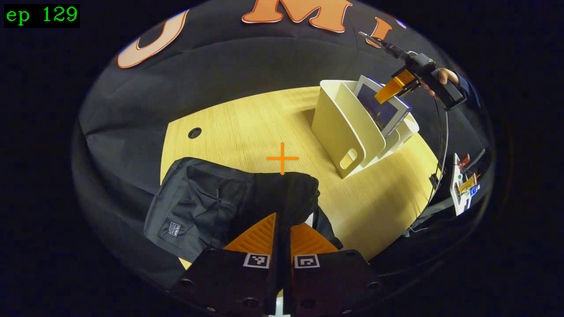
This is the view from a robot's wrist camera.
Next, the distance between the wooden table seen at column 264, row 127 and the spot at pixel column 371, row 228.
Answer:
50.6 cm
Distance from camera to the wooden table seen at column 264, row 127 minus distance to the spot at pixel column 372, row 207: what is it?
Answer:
12.9 cm
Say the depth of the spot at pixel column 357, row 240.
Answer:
29.0 cm
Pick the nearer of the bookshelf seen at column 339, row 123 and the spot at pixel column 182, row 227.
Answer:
The spot at pixel column 182, row 227
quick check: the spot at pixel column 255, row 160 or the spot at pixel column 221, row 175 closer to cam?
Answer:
The spot at pixel column 221, row 175
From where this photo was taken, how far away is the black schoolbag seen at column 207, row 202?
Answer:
27.3 cm
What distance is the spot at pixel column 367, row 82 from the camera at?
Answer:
26.8 cm
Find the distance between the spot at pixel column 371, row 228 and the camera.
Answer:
30.5 cm
